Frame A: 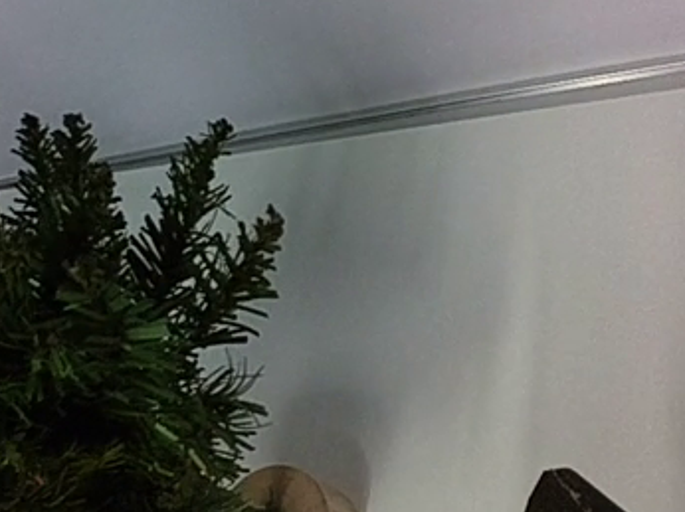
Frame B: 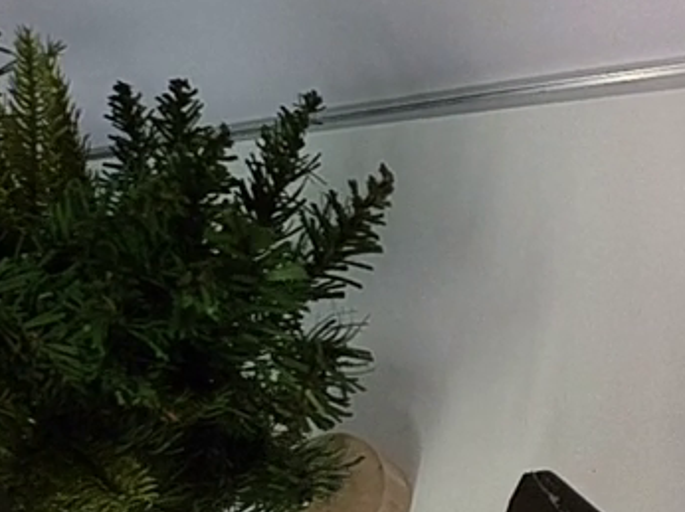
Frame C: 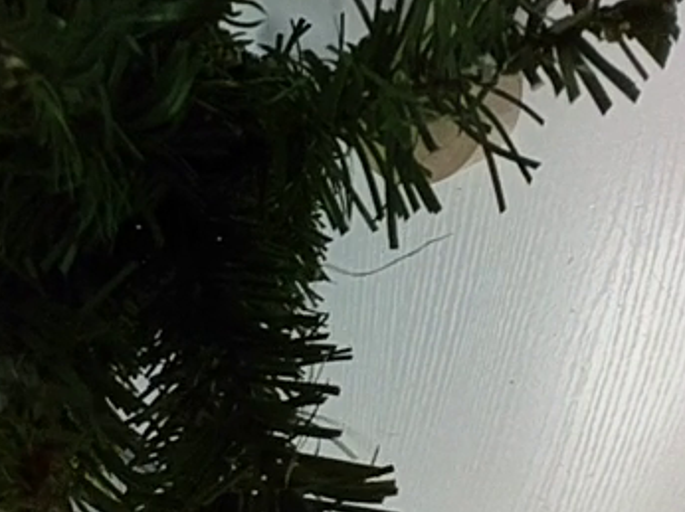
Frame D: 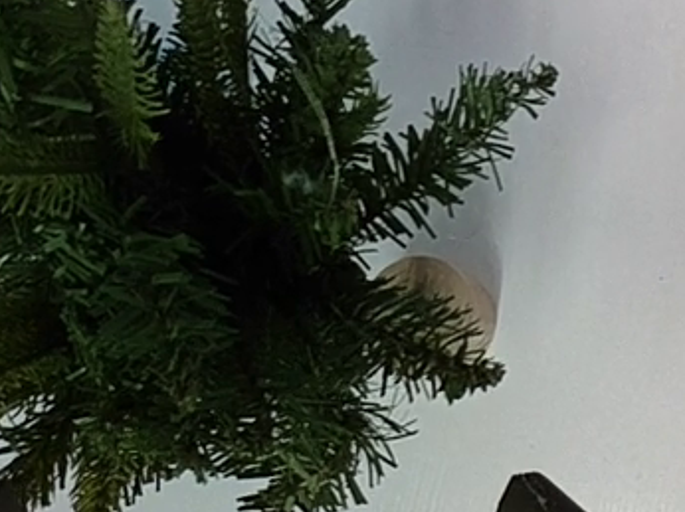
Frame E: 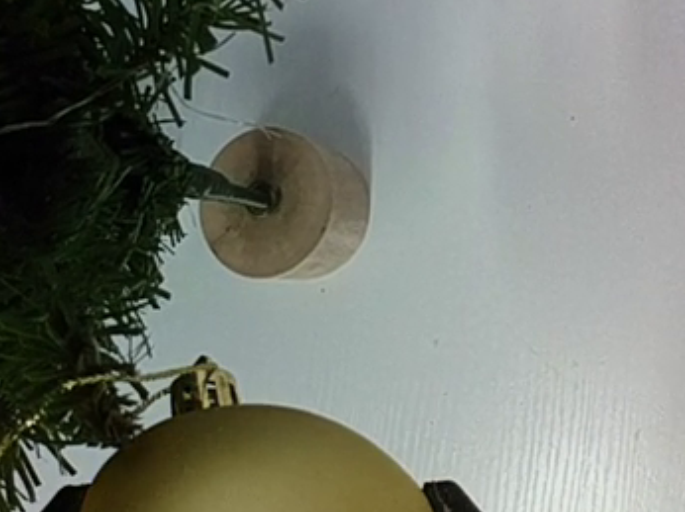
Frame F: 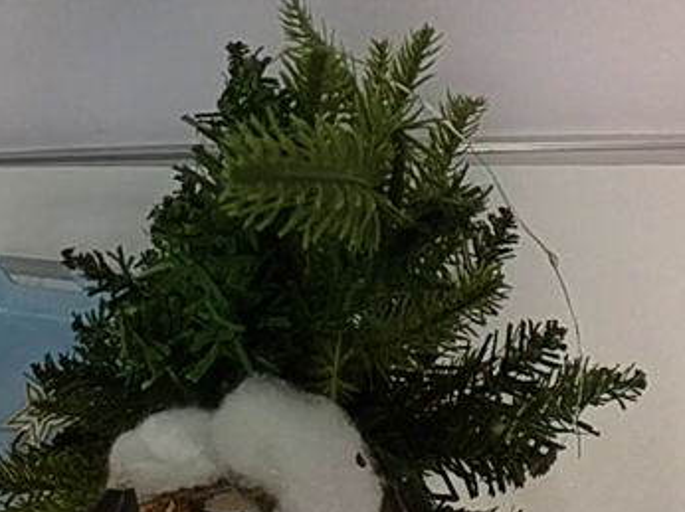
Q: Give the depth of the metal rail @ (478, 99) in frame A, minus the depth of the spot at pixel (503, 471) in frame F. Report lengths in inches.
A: 14.2 inches
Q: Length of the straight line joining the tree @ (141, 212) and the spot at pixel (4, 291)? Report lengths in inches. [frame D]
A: 2.3 inches
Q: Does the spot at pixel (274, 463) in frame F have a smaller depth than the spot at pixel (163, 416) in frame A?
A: Yes
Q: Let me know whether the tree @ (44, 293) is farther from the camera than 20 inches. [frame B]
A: No
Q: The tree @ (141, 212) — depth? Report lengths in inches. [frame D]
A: 6.9 inches
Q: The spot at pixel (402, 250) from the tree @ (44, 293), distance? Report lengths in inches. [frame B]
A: 14.8 inches
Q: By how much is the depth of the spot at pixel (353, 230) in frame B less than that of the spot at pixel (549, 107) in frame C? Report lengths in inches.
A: 4.1 inches
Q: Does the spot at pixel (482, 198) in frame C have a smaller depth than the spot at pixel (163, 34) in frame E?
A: No
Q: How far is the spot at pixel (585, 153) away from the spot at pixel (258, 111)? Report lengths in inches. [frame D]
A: 11.9 inches
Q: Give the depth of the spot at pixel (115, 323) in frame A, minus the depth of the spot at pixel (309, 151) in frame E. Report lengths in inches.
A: -6.3 inches
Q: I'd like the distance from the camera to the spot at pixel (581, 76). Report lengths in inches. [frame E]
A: 12.4 inches
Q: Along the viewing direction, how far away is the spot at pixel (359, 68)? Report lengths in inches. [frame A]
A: 23.2 inches
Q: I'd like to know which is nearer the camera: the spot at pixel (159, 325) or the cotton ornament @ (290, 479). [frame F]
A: The cotton ornament @ (290, 479)
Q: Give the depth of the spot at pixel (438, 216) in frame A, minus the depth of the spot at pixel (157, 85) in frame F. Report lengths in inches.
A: -6.0 inches
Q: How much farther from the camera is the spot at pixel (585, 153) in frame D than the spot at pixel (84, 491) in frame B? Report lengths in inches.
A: 10.6 inches
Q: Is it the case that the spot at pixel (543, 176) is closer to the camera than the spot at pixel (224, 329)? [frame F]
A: No
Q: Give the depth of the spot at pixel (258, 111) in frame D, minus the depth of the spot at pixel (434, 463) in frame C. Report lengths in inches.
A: -8.6 inches
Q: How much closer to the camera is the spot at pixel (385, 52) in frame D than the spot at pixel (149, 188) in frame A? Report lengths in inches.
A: 6.7 inches
